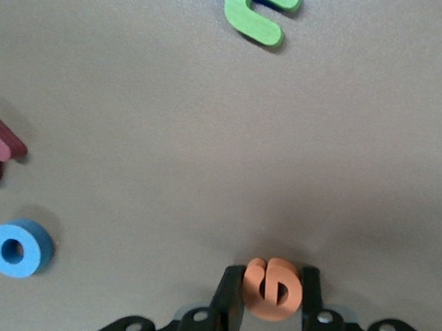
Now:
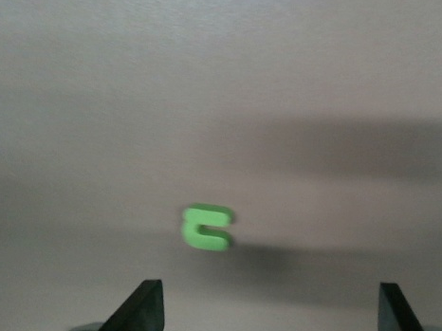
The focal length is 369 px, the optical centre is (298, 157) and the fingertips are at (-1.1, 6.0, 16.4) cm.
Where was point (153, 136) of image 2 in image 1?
out of view
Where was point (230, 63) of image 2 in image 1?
out of view
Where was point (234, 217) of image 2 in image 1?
[303, 1]
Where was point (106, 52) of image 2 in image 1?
out of view
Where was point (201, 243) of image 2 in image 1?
[245, 21]
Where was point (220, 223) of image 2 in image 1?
[283, 1]
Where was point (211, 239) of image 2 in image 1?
[260, 21]
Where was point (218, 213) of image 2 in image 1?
out of view
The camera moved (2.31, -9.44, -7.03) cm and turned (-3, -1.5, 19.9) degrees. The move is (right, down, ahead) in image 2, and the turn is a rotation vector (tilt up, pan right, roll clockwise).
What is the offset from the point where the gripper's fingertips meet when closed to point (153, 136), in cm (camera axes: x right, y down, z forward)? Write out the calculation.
Same point in image 1: out of view, so can't triangulate
Estimated depth ≈ 19.5 cm
Right of the camera = (x − centre x) × depth / focal length = (153 − 298) × 19.5 / 369 = -7.7 cm
Down from the camera = (y − centre y) × depth / focal length = (136 − 157) × 19.5 / 369 = -1.1 cm
From the fingertips = (right, down, depth) − fingertips = (-7.7, -1.1, 19.5) − (-1.1, 6.0, 16.4) = (-6.6, -7.1, 3.1) cm
Is that point where the fingertips would close? no
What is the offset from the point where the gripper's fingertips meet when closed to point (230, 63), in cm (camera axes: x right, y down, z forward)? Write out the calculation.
Same point in image 1: out of view, so can't triangulate
Estimated depth ≈ 18.5 cm
Right of the camera = (x − centre x) × depth / focal length = (230 − 298) × 18.5 / 369 = -3.4 cm
Down from the camera = (y − centre y) × depth / focal length = (63 − 157) × 18.5 / 369 = -4.7 cm
From the fingertips = (right, down, depth) − fingertips = (-3.4, -4.7, 18.5) − (-1.1, 6.0, 16.4) = (-2.3, -10.7, 2.1) cm
Is that point where the fingertips would close? no
